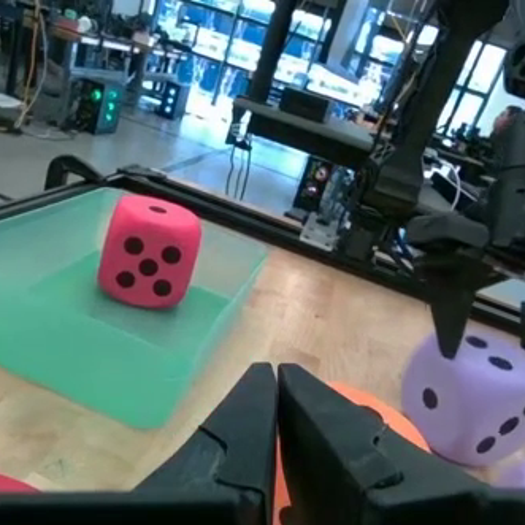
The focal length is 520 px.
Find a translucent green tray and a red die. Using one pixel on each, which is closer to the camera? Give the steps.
Translucent green tray: pixel (113, 354), depth ≈ 30.9 cm
Red die: pixel (154, 232), depth ≈ 43.6 cm
Compare the depths: 30.9 < 43.6
Closer to the camera: translucent green tray
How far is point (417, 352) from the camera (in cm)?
42.2
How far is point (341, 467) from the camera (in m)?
0.067
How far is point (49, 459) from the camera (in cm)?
29.1
